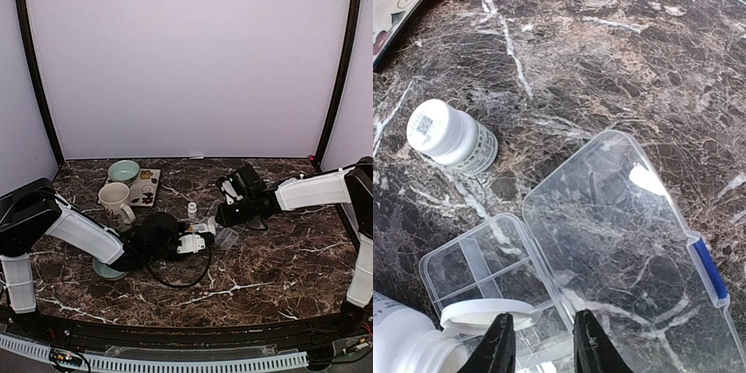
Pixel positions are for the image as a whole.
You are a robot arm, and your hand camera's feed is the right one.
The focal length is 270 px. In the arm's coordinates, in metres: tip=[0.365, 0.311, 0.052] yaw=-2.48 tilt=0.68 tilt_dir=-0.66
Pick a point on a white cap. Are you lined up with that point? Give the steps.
White cap: at (485, 311)
Where the gripper would land if it went straight down: (560, 301)
Gap right in the image ≈ -0.021 m
Gap up in the image ≈ 0.005 m (measured in the arm's xy plane; from this camera angle, the point appears below the landing spot)
Image right, in the arm's axes = (cos(yaw), sin(yaw)) = (cos(-2.48), sin(-2.48)) = (-0.789, -0.614)
Image up, in the arm's axes = (-sin(yaw), cos(yaw)) = (0.614, -0.789)
Move = gap right * image right + gap up * image up = -0.021 * (-0.789, -0.614) + 0.005 * (0.614, -0.789) = (0.020, 0.009) m
Goal = tip + move = (0.365, 0.311) + (0.020, 0.009) = (0.385, 0.320) m
Length of the move = sqrt(0.020^2 + 0.009^2) = 0.022 m
Lined up (within 0.02 m)? 0.022 >= 0.02, so no
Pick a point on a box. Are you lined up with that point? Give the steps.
Box: at (485, 265)
Where the gripper would land if it went straight down: (560, 301)
Gap right in the image ≈ -0.043 m
Gap up in the image ≈ 0.018 m
Image right, in the arm's axes = (cos(yaw), sin(yaw)) = (cos(-2.48), sin(-2.48)) = (-0.789, -0.614)
Image up, in the arm's axes = (-sin(yaw), cos(yaw)) = (0.614, -0.789)
Move = gap right * image right + gap up * image up = -0.043 * (-0.789, -0.614) + 0.018 * (0.614, -0.789) = (0.045, 0.012) m
Goal = tip + move = (0.365, 0.311) + (0.045, 0.012) = (0.410, 0.323) m
Length of the move = sqrt(0.045^2 + 0.012^2) = 0.047 m
Lined up (within 0.02 m)? 0.047 >= 0.02, so no
